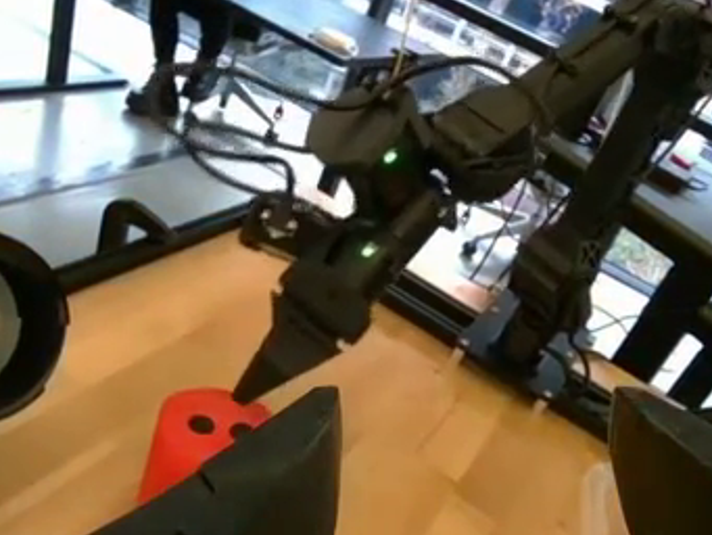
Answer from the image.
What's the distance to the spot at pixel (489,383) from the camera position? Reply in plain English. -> Seen from the camera, the spot at pixel (489,383) lies at a depth of 796 millimetres.
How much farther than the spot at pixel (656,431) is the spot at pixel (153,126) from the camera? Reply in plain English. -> In this image, the spot at pixel (153,126) is behind the spot at pixel (656,431) by roughly 3712 millimetres.
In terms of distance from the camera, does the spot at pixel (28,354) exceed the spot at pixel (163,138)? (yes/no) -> No
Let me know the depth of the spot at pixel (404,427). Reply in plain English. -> As far as I can tell, the spot at pixel (404,427) is 678 millimetres from the camera.
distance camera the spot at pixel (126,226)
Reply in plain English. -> The spot at pixel (126,226) is at a depth of 829 millimetres.
